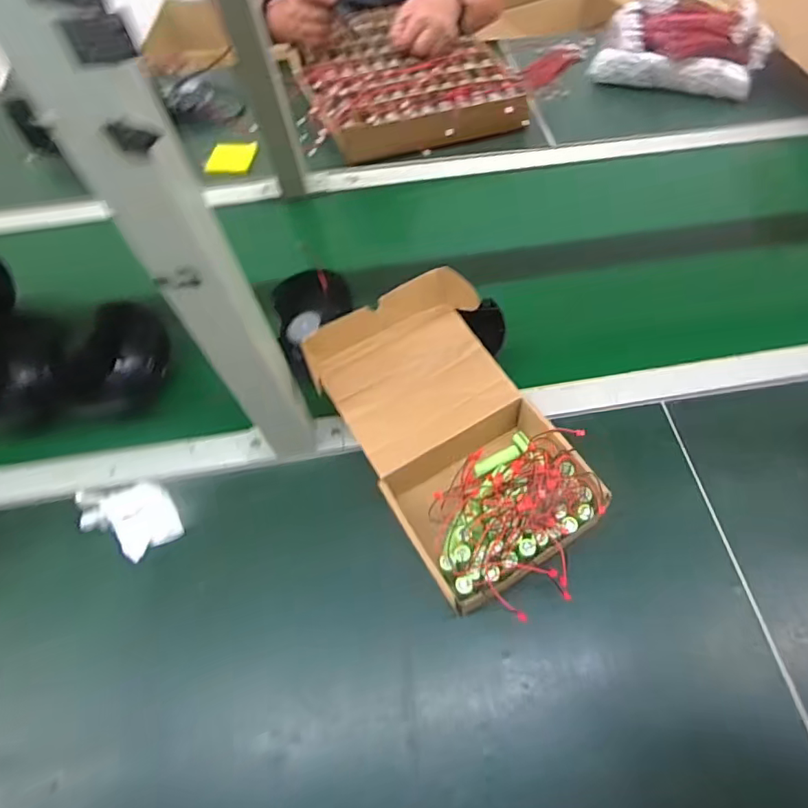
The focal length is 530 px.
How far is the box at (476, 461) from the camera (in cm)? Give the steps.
Edge pixels: (383, 296), (568, 599)
Physical size ≈ 34.3 cm
Apparent size = √((568 - 383)² + (599 - 296)²) = 355 px
Depth = focal length · physical size / apparent size = 530 · 34.3 / 355 = 51.2 cm
